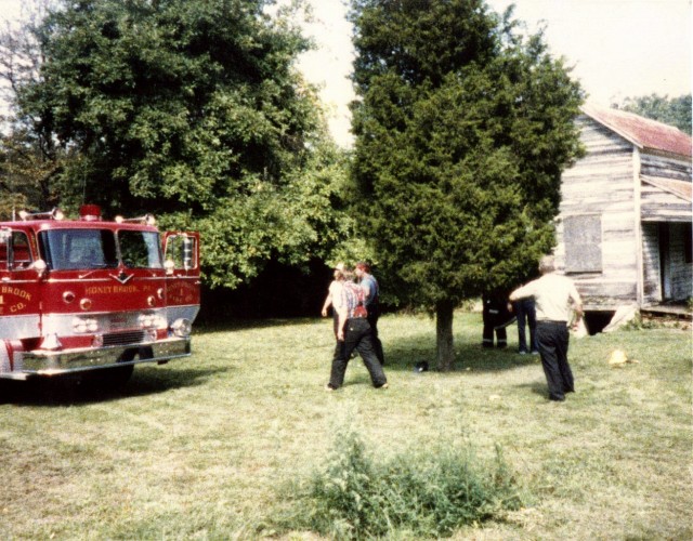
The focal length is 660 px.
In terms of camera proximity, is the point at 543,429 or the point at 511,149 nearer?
the point at 543,429

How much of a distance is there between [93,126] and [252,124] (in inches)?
196

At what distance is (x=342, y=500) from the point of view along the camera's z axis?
4695 mm

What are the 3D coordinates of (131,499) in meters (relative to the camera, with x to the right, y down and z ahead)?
(-1.73, 1.85, 5.36)

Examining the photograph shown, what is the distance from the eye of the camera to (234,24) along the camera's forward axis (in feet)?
73.5

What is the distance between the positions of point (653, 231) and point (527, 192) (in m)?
12.2

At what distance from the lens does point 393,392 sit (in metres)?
9.82

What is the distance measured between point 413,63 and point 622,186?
12361 millimetres

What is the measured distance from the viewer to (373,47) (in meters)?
11.4

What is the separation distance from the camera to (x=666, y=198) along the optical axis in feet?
68.1

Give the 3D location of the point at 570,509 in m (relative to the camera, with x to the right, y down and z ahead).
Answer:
(1.64, 1.75, 4.88)

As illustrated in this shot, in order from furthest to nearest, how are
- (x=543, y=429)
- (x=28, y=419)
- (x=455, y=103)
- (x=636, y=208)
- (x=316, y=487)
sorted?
(x=636, y=208) → (x=455, y=103) → (x=28, y=419) → (x=543, y=429) → (x=316, y=487)

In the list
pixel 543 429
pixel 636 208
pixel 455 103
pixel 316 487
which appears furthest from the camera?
pixel 636 208

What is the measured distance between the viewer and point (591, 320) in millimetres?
22781

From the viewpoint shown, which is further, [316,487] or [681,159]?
[681,159]

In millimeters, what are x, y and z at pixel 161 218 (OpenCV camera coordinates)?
(-5864, -1668, 21109)

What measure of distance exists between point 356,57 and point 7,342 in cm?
728

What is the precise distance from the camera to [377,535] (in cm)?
452

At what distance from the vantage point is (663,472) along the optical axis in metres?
5.76

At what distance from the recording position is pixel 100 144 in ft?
70.2

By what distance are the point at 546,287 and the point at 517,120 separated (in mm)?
3303

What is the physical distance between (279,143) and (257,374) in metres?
14.5

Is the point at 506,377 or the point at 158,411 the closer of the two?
the point at 158,411
